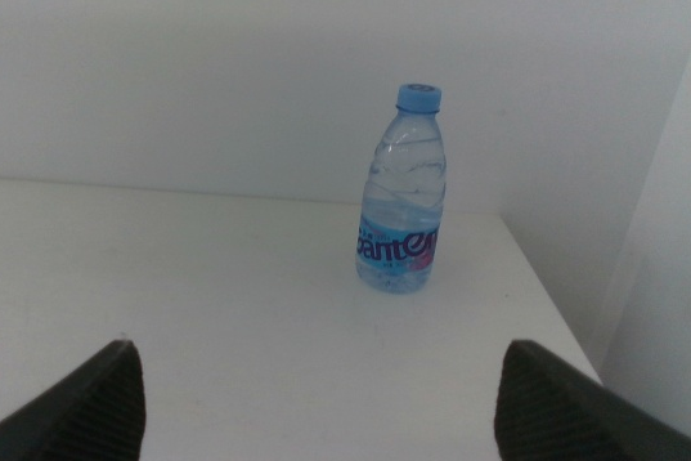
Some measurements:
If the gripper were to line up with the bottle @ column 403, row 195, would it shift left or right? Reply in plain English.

The answer is right.

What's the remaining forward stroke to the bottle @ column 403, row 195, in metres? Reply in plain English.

0.329 m forward.

